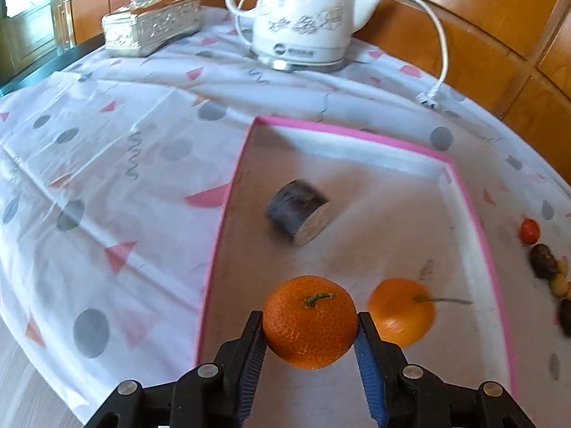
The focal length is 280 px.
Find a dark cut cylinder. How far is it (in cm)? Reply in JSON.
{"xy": [299, 212], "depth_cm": 15.9}
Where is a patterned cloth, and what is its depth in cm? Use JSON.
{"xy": [88, 150], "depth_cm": 19.7}
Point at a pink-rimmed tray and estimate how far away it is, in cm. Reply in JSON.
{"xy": [477, 232], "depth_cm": 19.1}
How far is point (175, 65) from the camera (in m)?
0.297
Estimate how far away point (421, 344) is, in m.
0.162
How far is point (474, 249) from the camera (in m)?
0.191
